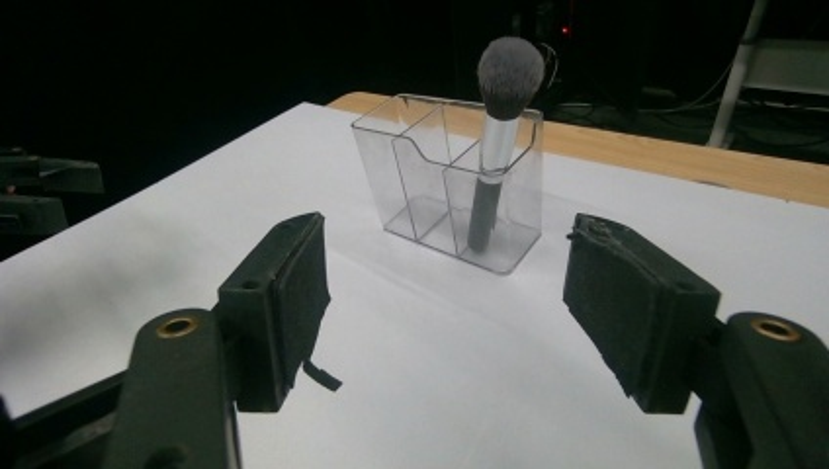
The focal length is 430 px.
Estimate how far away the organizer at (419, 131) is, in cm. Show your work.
True span ~ 11.2 cm
Edge pixels: (437, 249), (456, 102)
Span in the image = sqrt((456 - 437)**2 + (249 - 102)**2) = 148 px
Depth = focal length * true span / span in the image = 430 * 11.2 / 148 = 32.5 cm
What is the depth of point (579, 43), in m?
1.677
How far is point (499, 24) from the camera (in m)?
1.449
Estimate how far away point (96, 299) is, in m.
0.374
